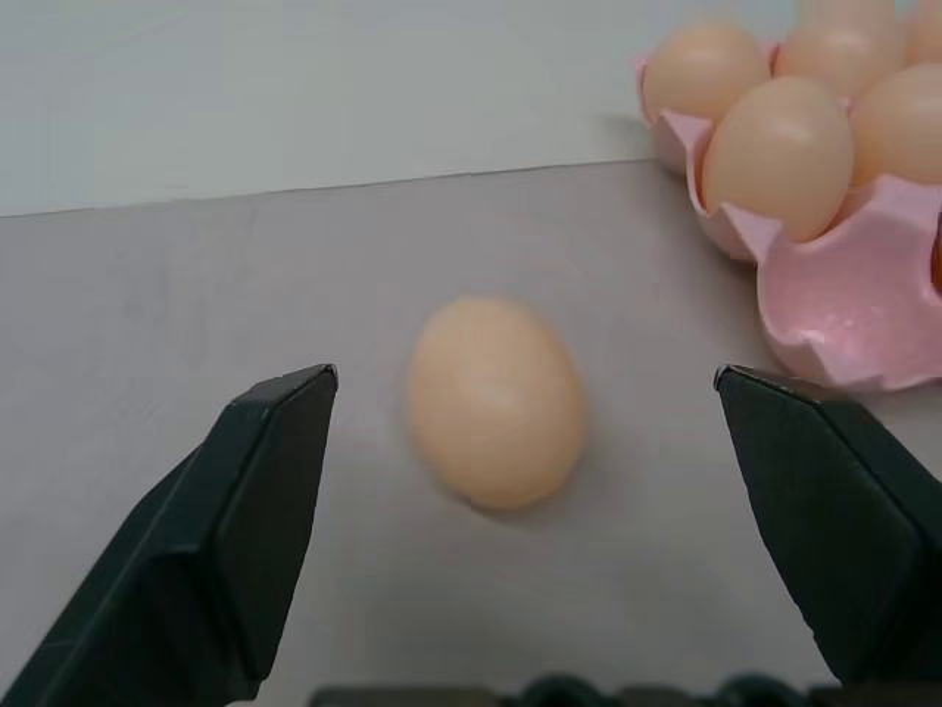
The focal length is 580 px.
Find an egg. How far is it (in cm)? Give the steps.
Position in the image: (495, 398)
Edge pixels: (496, 299), (496, 508)
Size in the image = 508 - 299 = 209 px
True size ≈ 4.5 cm
Distance from the camera = focal length × true size / size in the image = 580 × 4.5 / 209 = 12.5 cm
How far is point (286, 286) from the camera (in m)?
0.168
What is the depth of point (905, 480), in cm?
6.4
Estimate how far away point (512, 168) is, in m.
0.207
